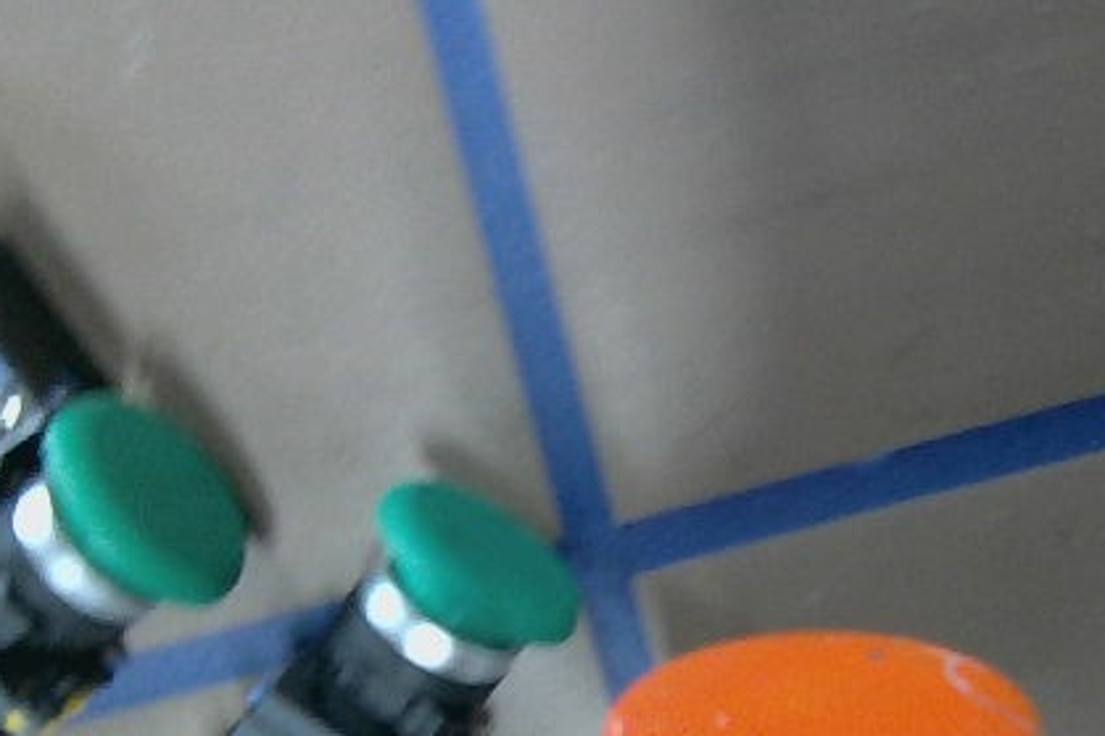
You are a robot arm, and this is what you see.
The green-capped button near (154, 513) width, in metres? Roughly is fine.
In reality, the green-capped button near (154, 513) is 0.04 m wide.
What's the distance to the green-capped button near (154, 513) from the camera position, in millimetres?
The green-capped button near (154, 513) sits 191 mm from the camera.
